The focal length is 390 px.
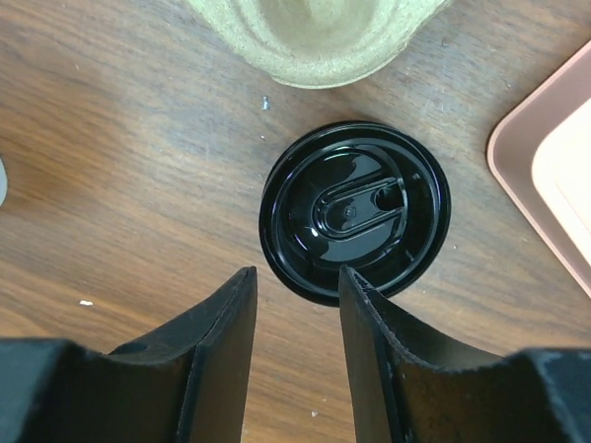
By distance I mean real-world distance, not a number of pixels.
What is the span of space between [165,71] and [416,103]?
0.422 feet

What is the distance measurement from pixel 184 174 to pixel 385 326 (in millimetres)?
165

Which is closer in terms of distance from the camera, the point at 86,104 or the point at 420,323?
the point at 420,323

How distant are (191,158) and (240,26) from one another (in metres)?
0.105

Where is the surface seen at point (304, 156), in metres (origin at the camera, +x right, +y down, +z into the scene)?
(0.004, -0.031, 0.183)

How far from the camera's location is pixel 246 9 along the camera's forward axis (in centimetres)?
12.2

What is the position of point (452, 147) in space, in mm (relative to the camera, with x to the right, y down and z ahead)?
(80, -38, 195)

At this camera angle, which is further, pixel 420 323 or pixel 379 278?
pixel 379 278

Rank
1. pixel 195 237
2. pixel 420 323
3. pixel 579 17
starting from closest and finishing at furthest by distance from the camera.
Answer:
pixel 420 323 < pixel 579 17 < pixel 195 237

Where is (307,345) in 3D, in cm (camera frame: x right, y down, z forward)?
(0.8, 8.0, 25.1)

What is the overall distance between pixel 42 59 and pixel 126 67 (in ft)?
0.154

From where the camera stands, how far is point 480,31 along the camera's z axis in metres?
0.176

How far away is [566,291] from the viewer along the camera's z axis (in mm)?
216

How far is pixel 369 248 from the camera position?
0.669ft

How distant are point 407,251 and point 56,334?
0.249m

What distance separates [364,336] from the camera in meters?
0.087

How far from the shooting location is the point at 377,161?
0.606ft

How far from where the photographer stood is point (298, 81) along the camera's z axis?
12.5 cm

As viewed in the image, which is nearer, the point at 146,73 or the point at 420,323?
the point at 420,323

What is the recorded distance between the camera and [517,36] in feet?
0.573

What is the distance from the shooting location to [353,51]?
0.396 ft

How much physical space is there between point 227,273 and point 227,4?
0.156 meters

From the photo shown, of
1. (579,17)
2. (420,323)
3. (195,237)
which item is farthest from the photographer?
(195,237)
